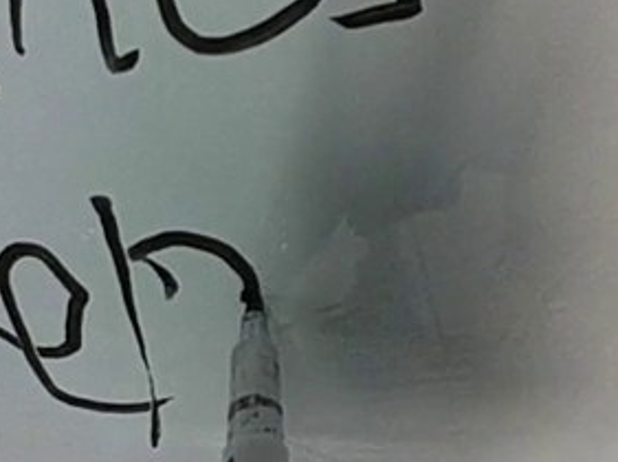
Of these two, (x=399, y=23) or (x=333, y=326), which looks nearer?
(x=399, y=23)

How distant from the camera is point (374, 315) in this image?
138 millimetres

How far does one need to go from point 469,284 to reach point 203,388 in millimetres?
58

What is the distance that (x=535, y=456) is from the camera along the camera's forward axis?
15.2 centimetres

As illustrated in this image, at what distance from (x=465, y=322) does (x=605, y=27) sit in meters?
0.058

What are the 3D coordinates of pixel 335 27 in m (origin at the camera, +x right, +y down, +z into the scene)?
(0.004, -0.031, 0.112)

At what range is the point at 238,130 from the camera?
0.122m

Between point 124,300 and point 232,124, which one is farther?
point 124,300

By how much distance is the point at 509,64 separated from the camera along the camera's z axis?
11.2 cm

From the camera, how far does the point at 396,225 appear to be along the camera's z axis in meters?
0.128

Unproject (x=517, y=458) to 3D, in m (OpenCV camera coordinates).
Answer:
(0.045, 0.048, 0.153)

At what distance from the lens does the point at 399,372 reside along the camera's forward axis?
0.144m

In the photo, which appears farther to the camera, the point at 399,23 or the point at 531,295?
the point at 531,295

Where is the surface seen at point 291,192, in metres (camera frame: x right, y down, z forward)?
(-0.003, -0.006, 0.127)

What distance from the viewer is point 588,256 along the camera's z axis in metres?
0.127

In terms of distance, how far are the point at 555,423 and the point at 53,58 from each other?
4.66 inches

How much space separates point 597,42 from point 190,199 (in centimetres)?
7.2

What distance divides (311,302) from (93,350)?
0.047m

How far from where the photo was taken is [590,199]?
0.122 meters

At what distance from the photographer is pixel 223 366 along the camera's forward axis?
0.148m
